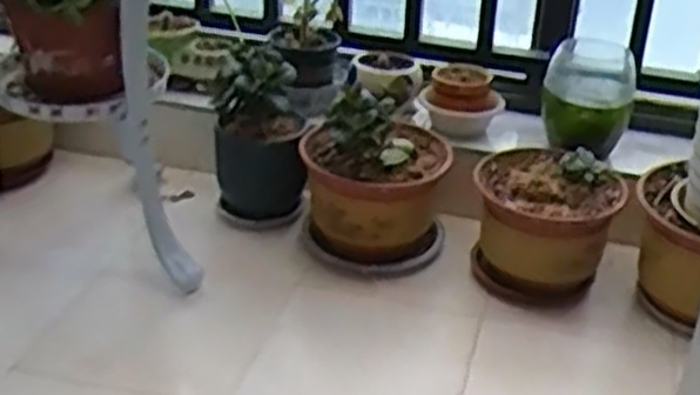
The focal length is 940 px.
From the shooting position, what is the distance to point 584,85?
5.083 feet

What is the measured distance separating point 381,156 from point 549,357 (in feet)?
1.281

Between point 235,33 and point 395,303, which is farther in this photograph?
point 235,33

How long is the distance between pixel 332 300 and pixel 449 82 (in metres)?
0.447

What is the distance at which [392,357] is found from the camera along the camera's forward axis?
1300mm

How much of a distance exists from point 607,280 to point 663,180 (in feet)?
0.600

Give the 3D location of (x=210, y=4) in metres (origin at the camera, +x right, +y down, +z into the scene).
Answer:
(-0.241, -0.339, 1.699)

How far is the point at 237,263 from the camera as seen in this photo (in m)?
1.474

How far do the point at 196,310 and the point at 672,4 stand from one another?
0.954 m

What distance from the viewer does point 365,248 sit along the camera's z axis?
142.6 centimetres

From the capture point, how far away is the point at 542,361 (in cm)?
129.9

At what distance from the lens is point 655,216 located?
131.4 centimetres

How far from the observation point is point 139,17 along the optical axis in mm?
1271

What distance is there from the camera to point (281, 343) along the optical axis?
1.314 meters

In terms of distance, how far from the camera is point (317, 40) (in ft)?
5.349

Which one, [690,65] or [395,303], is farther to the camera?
[690,65]

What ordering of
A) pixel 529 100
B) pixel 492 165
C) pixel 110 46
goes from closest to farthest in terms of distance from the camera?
pixel 110 46
pixel 492 165
pixel 529 100

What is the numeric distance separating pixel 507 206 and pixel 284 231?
383mm

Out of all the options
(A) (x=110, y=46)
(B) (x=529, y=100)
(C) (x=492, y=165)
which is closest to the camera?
(A) (x=110, y=46)

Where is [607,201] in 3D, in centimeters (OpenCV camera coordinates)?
(38.1, 0.6, 136.3)

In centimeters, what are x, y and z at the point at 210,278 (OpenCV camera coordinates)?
(-20.3, 11.9, 142.8)

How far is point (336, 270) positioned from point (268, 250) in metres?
0.124

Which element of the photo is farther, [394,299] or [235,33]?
[235,33]
